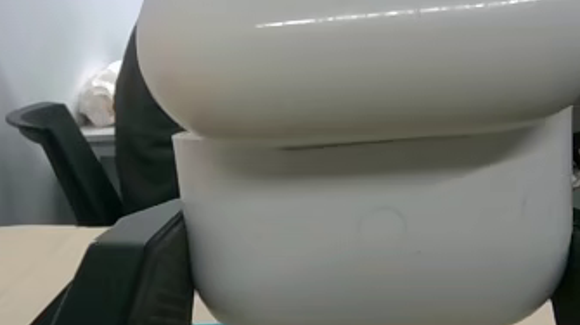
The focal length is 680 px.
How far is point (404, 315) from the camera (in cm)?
8.6
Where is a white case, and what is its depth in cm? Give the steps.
Position in the image: (376, 152)
Endpoints: (189, 243), (568, 222)
Span in the image = sqrt((568 - 189)^2 + (243 - 222)^2) = 380 px
Actual span: about 5.0 cm
Distance from the camera = focal length * actual span / span in the image = 680 * 5.0 / 380 = 8.9 cm
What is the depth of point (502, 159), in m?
0.08
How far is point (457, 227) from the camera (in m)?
0.09
